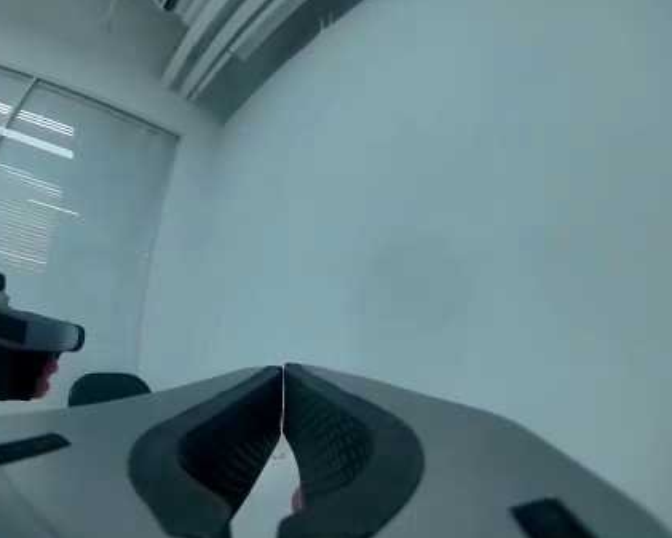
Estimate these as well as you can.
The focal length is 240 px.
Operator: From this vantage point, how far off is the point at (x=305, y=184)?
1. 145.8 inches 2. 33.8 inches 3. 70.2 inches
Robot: 2
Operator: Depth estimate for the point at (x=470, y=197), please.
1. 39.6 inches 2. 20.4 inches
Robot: 2
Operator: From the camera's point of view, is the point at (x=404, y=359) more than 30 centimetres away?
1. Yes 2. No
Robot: 1
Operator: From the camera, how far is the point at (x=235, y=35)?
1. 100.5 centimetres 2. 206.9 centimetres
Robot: 1
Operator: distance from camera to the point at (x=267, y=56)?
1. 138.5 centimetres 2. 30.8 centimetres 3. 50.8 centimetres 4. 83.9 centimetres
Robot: 1
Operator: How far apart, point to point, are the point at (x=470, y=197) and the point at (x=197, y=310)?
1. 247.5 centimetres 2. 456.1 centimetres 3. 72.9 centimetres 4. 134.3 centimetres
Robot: 4
